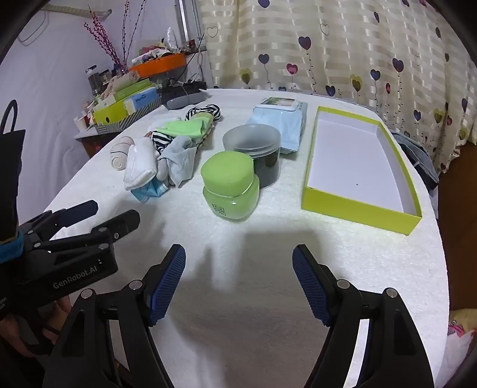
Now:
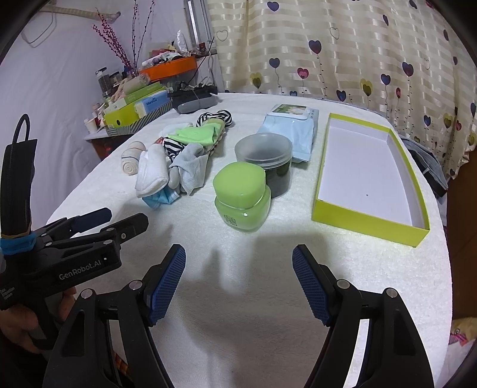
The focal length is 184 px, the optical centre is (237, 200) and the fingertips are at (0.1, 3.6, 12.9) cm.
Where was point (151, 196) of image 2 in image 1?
[139, 189]
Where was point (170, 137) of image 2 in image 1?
[159, 130]
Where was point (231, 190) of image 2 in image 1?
[219, 178]
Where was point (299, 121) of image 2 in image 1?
[287, 112]
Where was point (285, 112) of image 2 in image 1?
[273, 104]
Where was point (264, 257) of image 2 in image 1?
[255, 247]
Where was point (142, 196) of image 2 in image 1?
[131, 188]
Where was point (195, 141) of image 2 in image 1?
[184, 133]
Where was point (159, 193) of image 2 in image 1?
[148, 185]
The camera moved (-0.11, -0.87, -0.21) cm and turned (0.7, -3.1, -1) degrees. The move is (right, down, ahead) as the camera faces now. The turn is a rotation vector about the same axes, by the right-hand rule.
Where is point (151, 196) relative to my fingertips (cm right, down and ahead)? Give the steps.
Match in image 1: (139, 189)
Lens distortion: too large to triangulate
Estimated depth: about 22.5 cm
Right of the camera: about -11.4 cm
Down from the camera: about -0.4 cm
From the fingertips = (right, down, depth) - fingertips = (-11.4, -0.4, 22.5) - (0.1, 3.6, 12.9) = (-11.5, -4.0, 9.6) cm
Would the fingertips close on that exact spot? no
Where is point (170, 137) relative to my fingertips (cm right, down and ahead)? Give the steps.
Match in image 1: (159, 130)
Lens distortion: too large to triangulate
Estimated depth: about 27.7 cm
Right of the camera: about -11.0 cm
Down from the camera: about -10.3 cm
From the fingertips = (right, down, depth) - fingertips = (-11.0, -10.3, 27.7) - (0.1, 3.6, 12.9) = (-11.1, -13.9, 14.8) cm
Would the fingertips close on that exact spot? no
